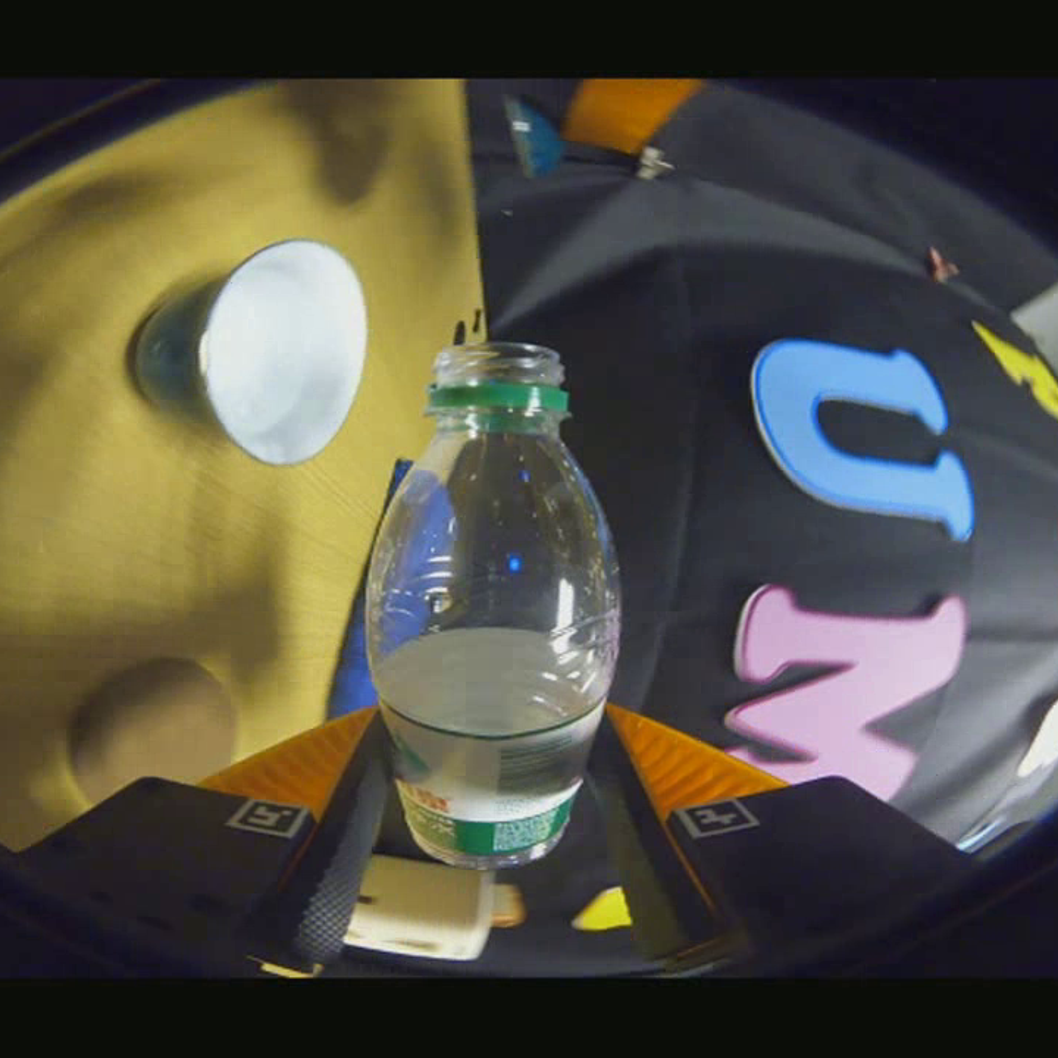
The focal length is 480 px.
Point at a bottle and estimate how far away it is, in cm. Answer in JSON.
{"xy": [492, 582], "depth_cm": 10.0}
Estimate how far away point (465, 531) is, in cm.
10.0
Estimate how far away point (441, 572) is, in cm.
10.1
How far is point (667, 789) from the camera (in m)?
0.093
